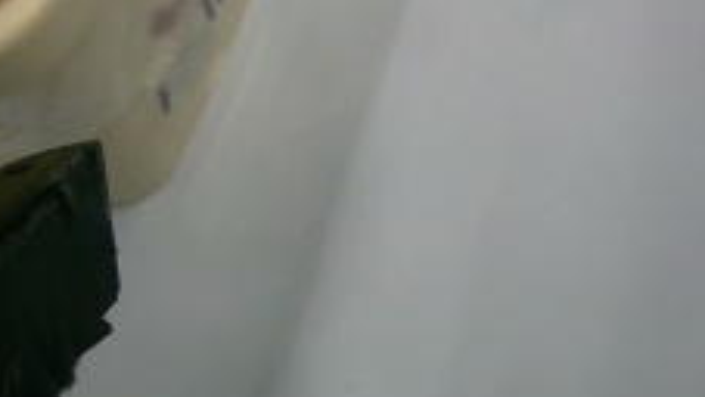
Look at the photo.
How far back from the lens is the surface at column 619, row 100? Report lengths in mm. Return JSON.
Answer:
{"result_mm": 295}
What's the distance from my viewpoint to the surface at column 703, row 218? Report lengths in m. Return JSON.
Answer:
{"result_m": 0.283}
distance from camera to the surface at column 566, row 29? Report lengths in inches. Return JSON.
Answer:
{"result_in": 11.9}
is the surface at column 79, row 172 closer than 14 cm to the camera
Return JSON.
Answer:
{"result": true}
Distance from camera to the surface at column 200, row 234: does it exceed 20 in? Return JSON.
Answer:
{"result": false}
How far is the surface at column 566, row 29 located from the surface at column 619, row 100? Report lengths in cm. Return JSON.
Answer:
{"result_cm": 4.1}
